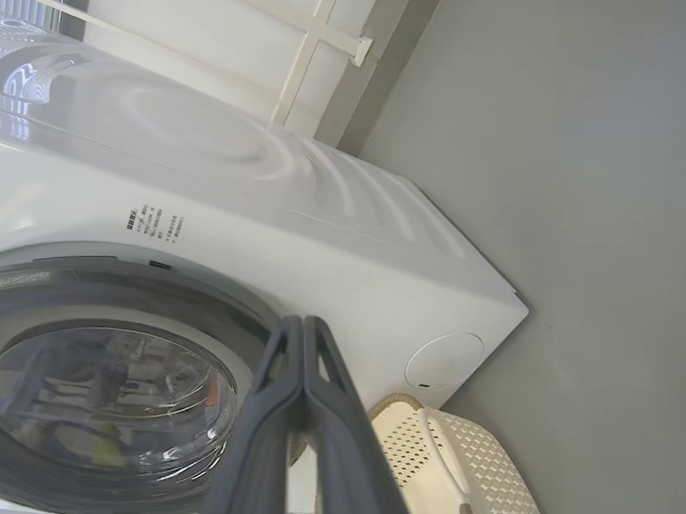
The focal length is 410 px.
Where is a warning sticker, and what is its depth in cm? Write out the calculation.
Location: (151, 221)
Edge pixels: (129, 214), (180, 231)
Size in the image = √((180 - 129)² + (231 - 214)²) = 54 px
Actual size ≈ 4.6 cm
Depth = focal length × actual size / size in the image = 410 × 4.6 / 54 = 34.9 cm
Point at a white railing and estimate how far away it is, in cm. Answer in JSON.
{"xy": [310, 22], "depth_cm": 95.9}
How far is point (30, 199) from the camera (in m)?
0.34
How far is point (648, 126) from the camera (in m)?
0.41
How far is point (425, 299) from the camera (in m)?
0.43
